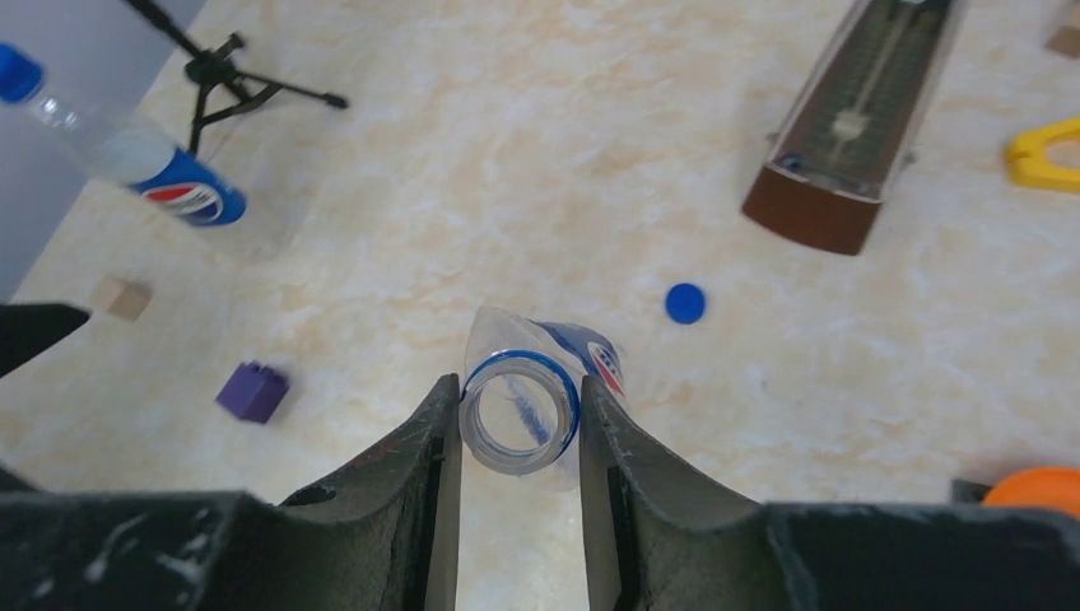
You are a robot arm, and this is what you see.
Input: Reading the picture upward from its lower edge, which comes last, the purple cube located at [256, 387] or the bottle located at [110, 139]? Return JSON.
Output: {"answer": "the bottle"}
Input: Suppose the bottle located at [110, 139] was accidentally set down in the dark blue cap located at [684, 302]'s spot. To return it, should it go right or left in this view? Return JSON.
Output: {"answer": "left"}
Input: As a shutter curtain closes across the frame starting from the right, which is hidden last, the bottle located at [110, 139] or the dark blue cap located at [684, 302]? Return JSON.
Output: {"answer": "the bottle"}
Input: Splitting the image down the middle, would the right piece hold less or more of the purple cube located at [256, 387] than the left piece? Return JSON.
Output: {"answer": "less"}
